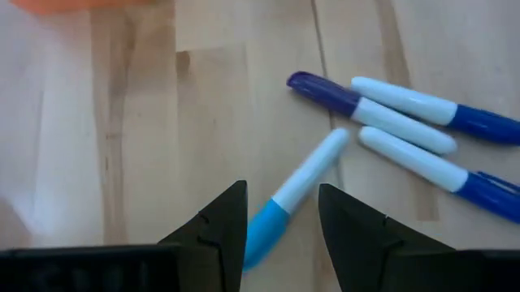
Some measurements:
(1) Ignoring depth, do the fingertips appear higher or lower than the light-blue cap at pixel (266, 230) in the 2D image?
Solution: higher
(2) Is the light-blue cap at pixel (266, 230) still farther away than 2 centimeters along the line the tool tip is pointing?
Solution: no
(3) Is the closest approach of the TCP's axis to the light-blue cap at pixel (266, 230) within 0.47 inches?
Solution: no
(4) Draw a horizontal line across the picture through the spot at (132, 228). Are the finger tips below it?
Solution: no
